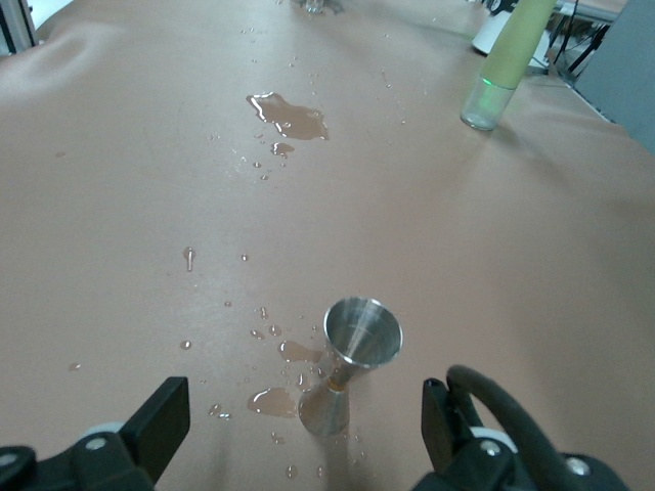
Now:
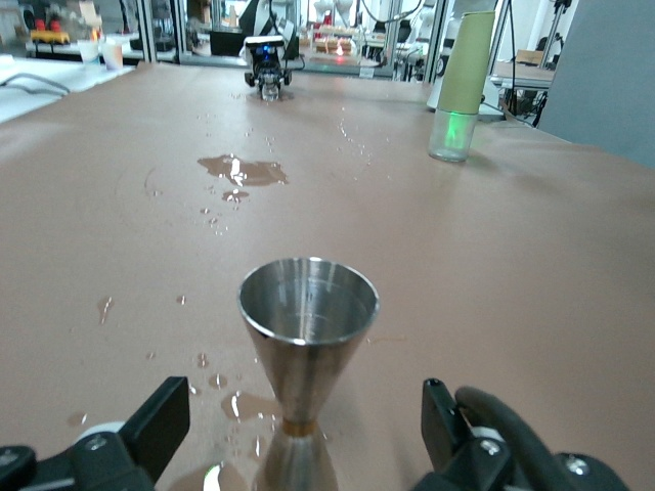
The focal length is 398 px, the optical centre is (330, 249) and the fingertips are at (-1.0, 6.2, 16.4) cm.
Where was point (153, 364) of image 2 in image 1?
[230, 311]
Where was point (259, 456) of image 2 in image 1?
[302, 386]
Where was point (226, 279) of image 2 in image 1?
[279, 242]
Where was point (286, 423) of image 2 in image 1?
[330, 381]
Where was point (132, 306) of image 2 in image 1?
[210, 258]
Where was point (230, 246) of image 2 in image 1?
[280, 207]
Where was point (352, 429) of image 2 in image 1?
[365, 387]
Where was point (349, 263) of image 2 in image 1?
[374, 239]
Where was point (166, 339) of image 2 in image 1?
[238, 291]
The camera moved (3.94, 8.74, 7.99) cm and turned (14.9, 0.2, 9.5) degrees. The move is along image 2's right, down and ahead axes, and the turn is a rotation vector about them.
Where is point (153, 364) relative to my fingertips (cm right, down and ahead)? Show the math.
Match in image 1: (230, 311)
Lens distortion: small
With the camera's turn undone = (230, 311) rotated by (-14.9, -0.2, -9.5) degrees = (242, 442)
Disparity in x = 242 - 153 = 89 px
Pixels from centre = 242 - 330 = -88 px
Depth = (focal length * move right - pixels from centre * move ahead) / disparity = (398 * 3.94 - (-88) * 7.99) / 89 = (1568.12 - (-703.12)) / 89 = 2271.24 / 89 = 25.5 cm
Right of the camera: about -11.5 cm
Down from the camera: about 7.4 cm
From the fingertips = (right, down, depth) - fingertips = (-11.5, 7.4, 25.5) - (-1.0, 6.2, 16.4) = (-10.5, 1.2, 9.1) cm
If I closed now, would that point be between the fingertips? no
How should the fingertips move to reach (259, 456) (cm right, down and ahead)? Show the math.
Match in image 1: (302, 386)
Lens distortion: small
With the camera's turn undone = (302, 386) rotated by (-14.9, -0.2, -9.5) degrees = (332, 519)
Disparity in x = 332 - 259 = 73 px
Pixels from centre = 332 - 330 = 2 px
Depth = (focal length * move right - pixels from centre * move ahead) / disparity = (398 * 3.94 - 2 * 7.99) / 73 = (1568.12 - 15.98) / 73 = 1552.14 / 73 = 21.3 cm
Right of the camera = (x - centre x) * depth / focal length = (259 - 330) * 21.3 / 398 = -3.8 cm
Down from the camera = (y - centre y) * depth / focal length = (456 - 249) * 21.3 / 398 = 11.1 cm
From the fingertips = (right, down, depth) - fingertips = (-3.8, 11.1, 21.3) - (-1.0, 6.2, 16.4) = (-2.8, 4.9, 4.9) cm
If I closed now, would that point be between the fingertips? no
